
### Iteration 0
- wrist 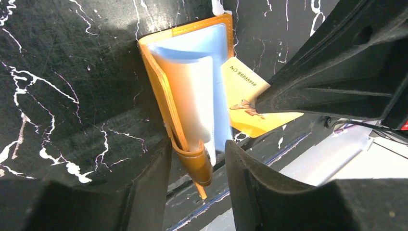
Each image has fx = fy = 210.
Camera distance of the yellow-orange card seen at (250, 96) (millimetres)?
156 mm.
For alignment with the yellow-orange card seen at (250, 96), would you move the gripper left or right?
Right.

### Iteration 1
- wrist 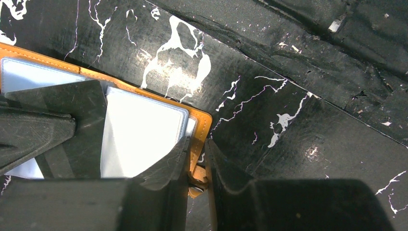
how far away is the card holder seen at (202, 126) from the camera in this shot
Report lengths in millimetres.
147 mm.
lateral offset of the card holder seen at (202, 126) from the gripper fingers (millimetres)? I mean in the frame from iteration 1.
4 mm right.

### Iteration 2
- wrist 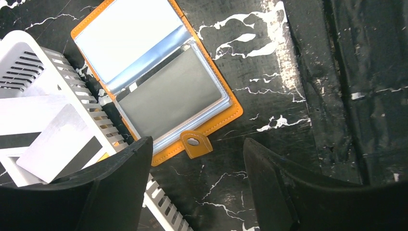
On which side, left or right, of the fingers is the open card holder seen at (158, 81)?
Left.
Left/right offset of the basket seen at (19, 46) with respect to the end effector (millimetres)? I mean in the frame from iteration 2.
160 mm left.
